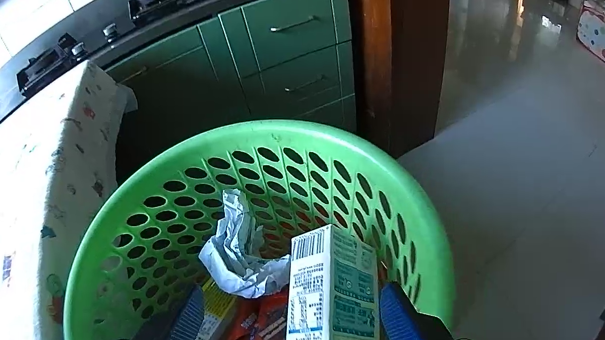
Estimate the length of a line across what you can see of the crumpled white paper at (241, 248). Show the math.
True size ≈ 6.0 cm
Endpoints: (208, 272), (261, 234)
Apparent size = √((261 − 208)² + (272 − 234)²) = 65 px
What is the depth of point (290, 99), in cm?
95.9
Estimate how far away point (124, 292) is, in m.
0.24
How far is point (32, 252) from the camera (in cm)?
20.5
